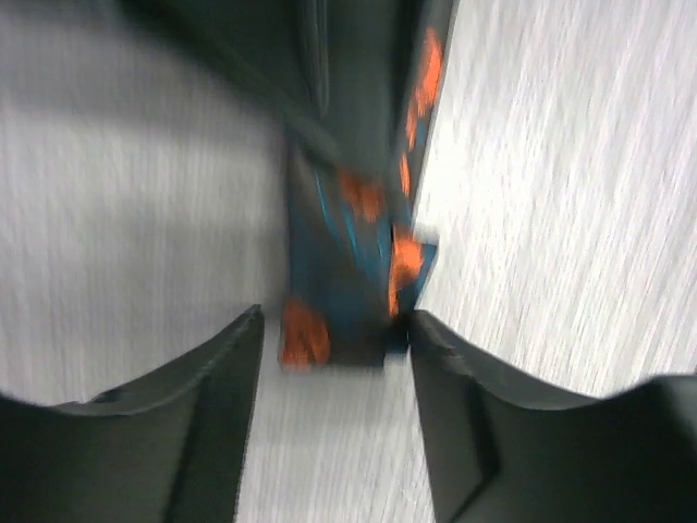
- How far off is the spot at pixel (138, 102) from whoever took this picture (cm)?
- about 12.9 cm
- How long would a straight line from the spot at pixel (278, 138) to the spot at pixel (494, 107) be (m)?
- about 0.074 m
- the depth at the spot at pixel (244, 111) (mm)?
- about 134 mm
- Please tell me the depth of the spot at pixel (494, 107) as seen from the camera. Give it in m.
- about 0.144 m
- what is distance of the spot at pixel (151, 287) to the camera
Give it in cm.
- about 14.4 cm
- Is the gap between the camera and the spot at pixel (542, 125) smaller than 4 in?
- no
